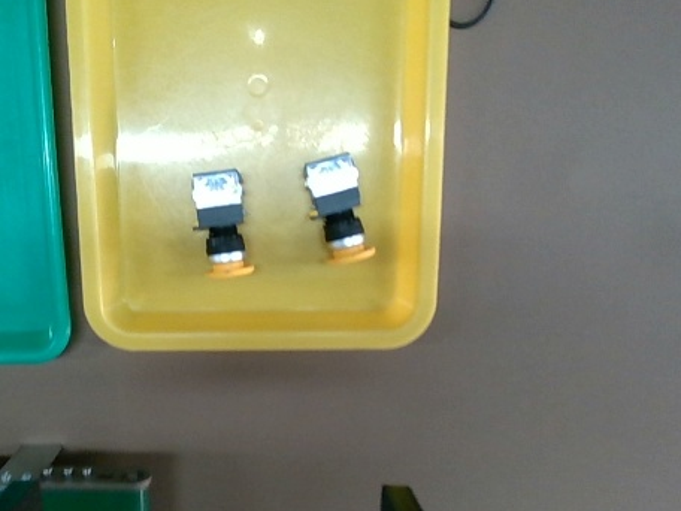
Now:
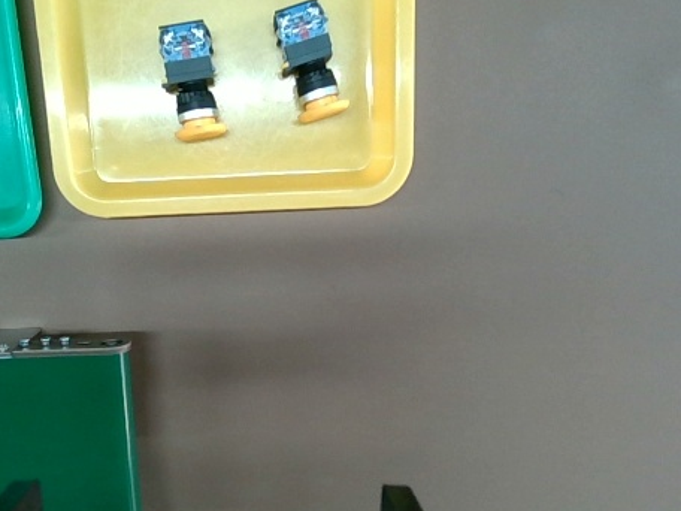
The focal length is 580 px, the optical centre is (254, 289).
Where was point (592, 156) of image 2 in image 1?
[611, 304]
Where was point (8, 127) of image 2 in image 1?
[41, 256]
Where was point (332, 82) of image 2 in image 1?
[359, 232]
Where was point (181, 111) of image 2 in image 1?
[211, 253]
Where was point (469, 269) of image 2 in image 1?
[486, 408]
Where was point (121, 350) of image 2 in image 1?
[142, 486]
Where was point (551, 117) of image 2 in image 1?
[572, 266]
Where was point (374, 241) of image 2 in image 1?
[393, 377]
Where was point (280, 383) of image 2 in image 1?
[294, 508]
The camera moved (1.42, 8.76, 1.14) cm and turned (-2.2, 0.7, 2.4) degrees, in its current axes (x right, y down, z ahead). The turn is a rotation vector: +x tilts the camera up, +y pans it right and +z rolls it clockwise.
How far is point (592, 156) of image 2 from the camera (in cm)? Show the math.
Match in image 1: (611, 304)
Lens distortion: small
With the camera's turn undone = (611, 304) rotated by (2.2, -0.7, -2.4) degrees = (601, 267)
Shift in y = 267 - 156 = 111 px
Pixels from centre = 267 - 289 = -22 px
Depth = (focal length * move down - pixels from centre * move ahead) / shift = (580 * 8.76 - (-22) * 1.14) / 111 = (5080.8 - (-25.08)) / 111 = 5105.88 / 111 = 46.0 cm
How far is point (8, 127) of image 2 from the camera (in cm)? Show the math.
Match in image 1: (41, 256)
Lens distortion: small
With the camera's turn undone = (41, 256) rotated by (2.2, -0.7, -2.4) degrees = (31, 243)
Shift in y = 243 - 127 = 116 px
Pixels from centre = 243 - 289 = -46 px
Depth = (focal length * move down - pixels from centre * move ahead) / shift = (580 * 8.76 - (-46) * 1.14) / 116 = (5080.8 - (-52.44)) / 116 = 5133.24 / 116 = 44.3 cm
